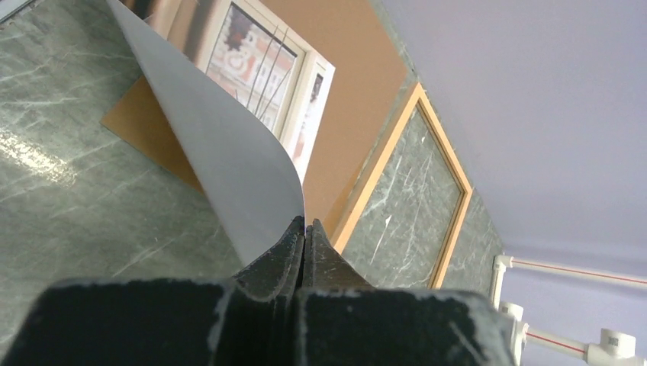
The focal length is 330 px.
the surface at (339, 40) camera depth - 48.0 cm
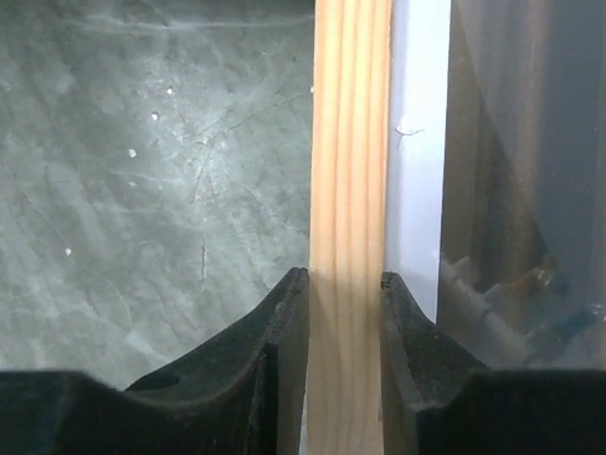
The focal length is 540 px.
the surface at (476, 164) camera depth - 14.5 cm
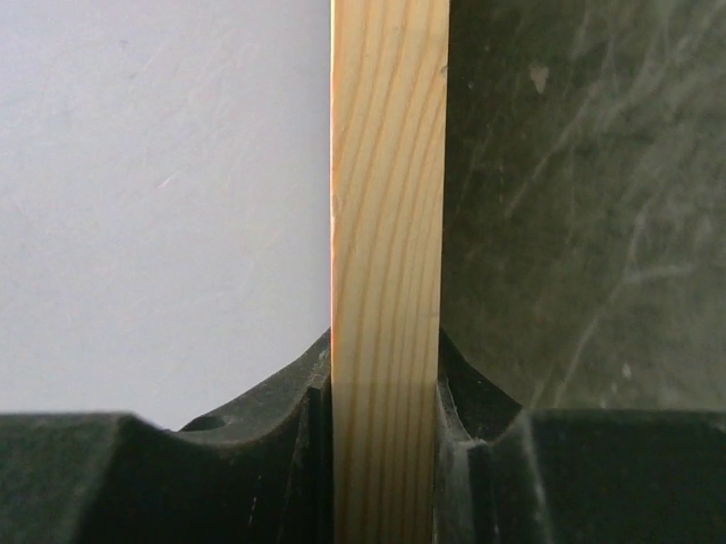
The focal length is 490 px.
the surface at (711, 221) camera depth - 14.6 cm
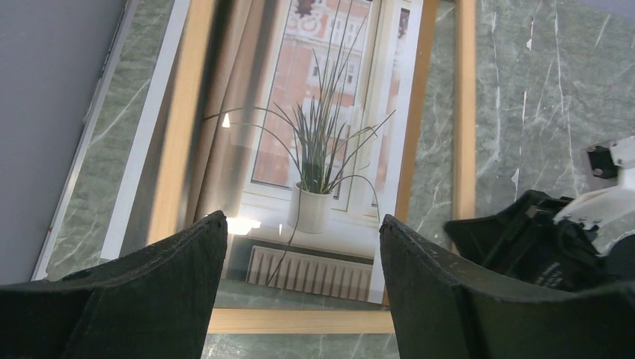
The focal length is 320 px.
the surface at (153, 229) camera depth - 33.5 cm
